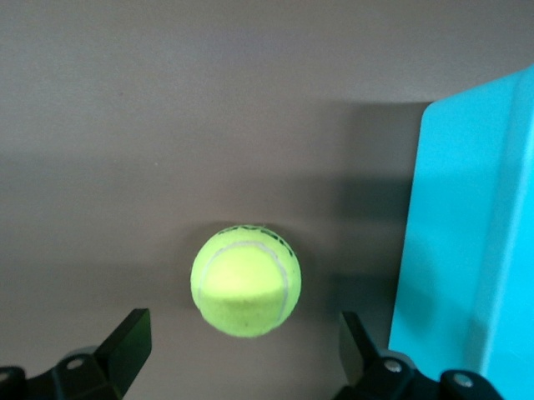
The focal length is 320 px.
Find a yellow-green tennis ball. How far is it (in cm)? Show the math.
Location: (245, 274)
Edge pixels: (191, 281), (300, 281)
Apparent size = 300 − 191 = 109 px
Real size ≈ 6.0 cm
Depth = focal length × real size ÷ apparent size = 320 × 6.0 ÷ 109 = 17.6 cm
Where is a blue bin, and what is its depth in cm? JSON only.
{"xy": [464, 314], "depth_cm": 15.3}
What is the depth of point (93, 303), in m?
0.23
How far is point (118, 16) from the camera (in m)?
0.19
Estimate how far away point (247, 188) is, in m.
0.22
